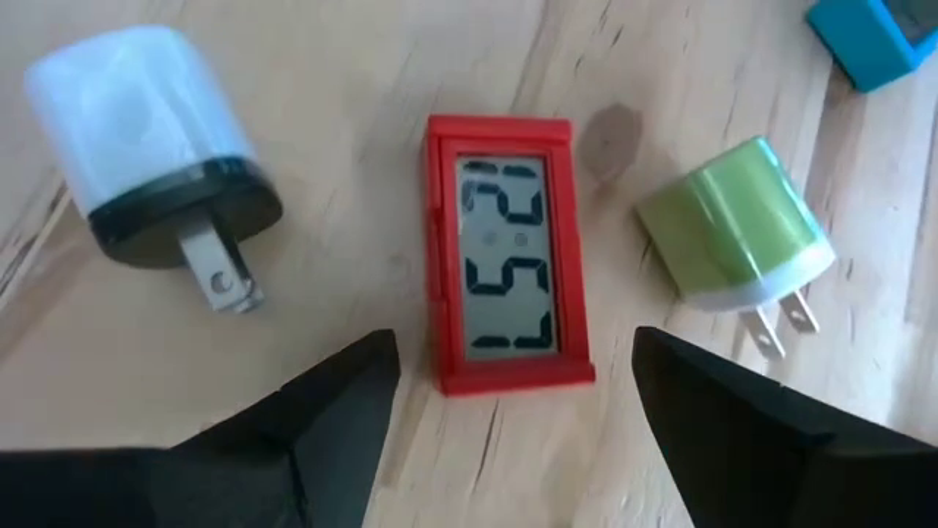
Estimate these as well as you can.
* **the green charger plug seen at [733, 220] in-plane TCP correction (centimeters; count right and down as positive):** [+4.3, -2.9]
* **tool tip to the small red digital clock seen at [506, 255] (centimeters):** 2.1
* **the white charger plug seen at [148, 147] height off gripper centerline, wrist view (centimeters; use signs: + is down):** -4.7
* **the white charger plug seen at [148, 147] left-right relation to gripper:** left
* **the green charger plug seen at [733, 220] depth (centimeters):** 10.0
